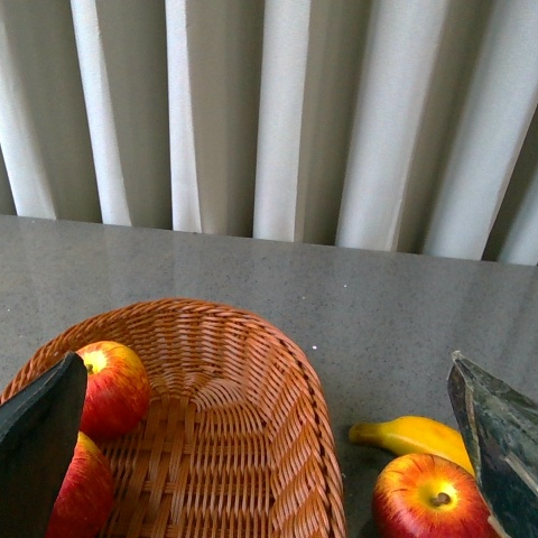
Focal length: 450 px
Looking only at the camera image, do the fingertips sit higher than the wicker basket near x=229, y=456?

yes

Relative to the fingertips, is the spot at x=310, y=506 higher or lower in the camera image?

lower

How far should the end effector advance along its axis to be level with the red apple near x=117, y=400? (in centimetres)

15.2 cm

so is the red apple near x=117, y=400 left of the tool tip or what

yes

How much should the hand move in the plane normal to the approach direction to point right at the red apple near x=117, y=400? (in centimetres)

8.3 cm to the left and 16.7 cm down

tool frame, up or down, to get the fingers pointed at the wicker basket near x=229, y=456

down

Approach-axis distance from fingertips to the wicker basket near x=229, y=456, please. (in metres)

0.146 m

